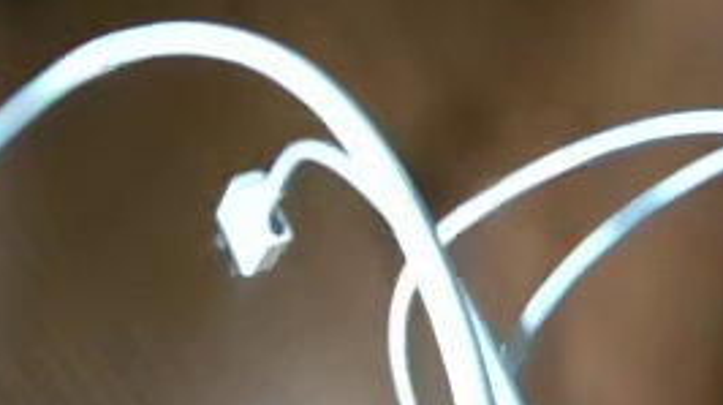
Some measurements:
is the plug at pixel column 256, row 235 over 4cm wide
no
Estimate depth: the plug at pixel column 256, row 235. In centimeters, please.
21.6
